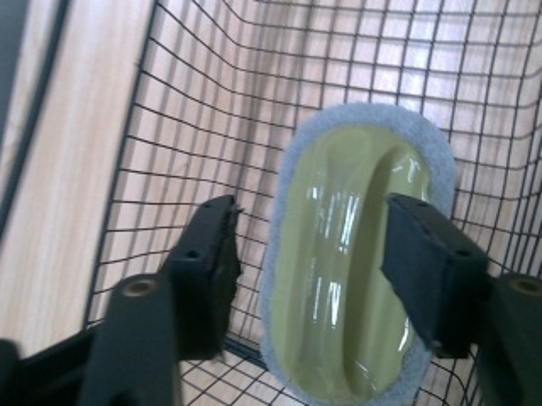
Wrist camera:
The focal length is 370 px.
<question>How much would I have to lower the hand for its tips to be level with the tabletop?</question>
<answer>77 millimetres</answer>
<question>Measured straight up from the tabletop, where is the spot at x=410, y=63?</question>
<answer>0 millimetres</answer>
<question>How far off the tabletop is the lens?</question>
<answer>185 millimetres</answer>
